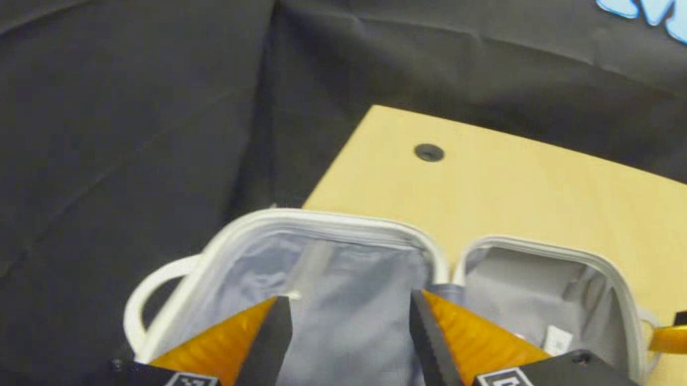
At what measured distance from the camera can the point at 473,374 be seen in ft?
0.27

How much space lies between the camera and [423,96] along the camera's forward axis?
2.800 feet

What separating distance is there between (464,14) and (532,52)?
21.8 centimetres

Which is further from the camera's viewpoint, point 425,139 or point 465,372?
point 425,139

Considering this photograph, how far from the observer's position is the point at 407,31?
0.77m

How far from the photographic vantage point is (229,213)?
1.10 meters

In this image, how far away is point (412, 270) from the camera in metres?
0.32

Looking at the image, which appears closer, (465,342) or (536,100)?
(465,342)

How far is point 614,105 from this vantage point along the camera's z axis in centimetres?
61.0

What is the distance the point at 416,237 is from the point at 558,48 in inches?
29.03

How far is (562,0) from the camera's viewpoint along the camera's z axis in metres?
0.53

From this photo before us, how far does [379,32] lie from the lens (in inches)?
31.44

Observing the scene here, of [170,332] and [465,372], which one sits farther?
[170,332]

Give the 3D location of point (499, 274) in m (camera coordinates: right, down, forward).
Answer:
(0.193, 0.120, 0.352)

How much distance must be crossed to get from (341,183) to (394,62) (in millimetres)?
520

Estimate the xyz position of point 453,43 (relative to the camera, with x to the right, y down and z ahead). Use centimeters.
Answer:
(29.9, -45.6, 73.4)

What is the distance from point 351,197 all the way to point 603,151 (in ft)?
2.54
